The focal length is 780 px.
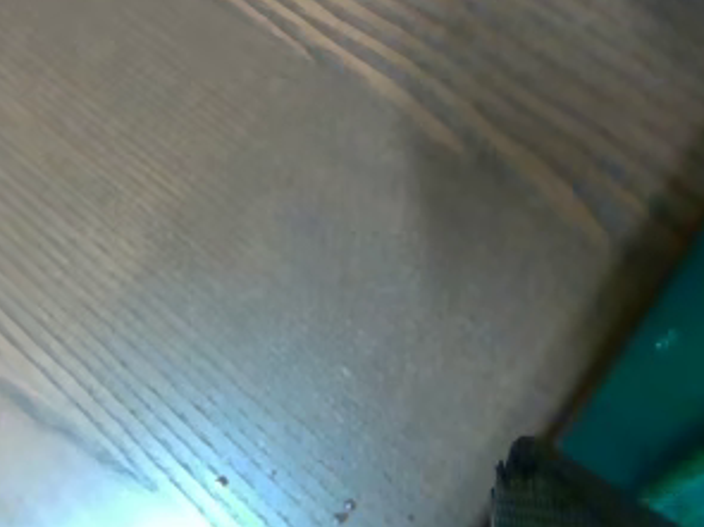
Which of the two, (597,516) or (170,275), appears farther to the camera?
(170,275)

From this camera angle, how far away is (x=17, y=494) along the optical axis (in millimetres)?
310

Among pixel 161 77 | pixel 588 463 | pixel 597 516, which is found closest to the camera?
pixel 597 516

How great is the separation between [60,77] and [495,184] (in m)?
0.193

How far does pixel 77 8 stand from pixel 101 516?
0.223m

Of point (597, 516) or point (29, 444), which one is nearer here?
point (597, 516)

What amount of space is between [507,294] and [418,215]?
0.044 metres

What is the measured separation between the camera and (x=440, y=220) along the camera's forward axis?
0.318m

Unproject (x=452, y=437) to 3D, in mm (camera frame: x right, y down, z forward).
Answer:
(35, 65, 309)

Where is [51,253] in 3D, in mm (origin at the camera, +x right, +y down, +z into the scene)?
(-130, -4, 321)

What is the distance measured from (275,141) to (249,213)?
0.032 meters

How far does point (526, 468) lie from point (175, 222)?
24.7cm

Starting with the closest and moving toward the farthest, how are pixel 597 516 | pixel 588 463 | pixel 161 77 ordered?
pixel 597 516 → pixel 588 463 → pixel 161 77

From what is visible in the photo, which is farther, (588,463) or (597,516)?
(588,463)

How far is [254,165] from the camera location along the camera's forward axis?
1.059 ft

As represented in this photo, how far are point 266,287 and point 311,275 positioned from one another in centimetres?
1.9

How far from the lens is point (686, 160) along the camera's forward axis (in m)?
0.318

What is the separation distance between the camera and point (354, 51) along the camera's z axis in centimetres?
32.7

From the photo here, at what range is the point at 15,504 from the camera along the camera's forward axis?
31.0 cm

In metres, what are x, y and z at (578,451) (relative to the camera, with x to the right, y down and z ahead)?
(0.078, 0.067, 0.303)

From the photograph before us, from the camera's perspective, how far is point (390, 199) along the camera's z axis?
320mm

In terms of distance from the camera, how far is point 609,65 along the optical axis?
1.060ft

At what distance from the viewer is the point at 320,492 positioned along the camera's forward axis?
1.010 ft
